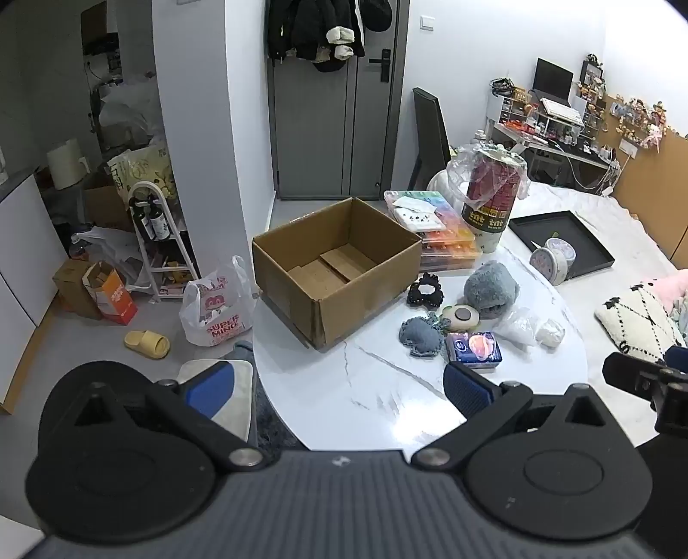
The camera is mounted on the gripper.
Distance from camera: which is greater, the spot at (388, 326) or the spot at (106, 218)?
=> The spot at (106, 218).
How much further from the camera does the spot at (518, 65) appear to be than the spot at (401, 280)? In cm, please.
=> Approx. 98.1 centimeters.
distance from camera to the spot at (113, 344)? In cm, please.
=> Approx. 119.0 centimeters.
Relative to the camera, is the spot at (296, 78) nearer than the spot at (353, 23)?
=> No.
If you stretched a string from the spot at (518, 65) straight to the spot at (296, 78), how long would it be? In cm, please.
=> Approx. 143.1 centimeters.
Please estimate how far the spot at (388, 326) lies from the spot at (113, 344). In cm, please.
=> Approx. 134.6 centimeters.
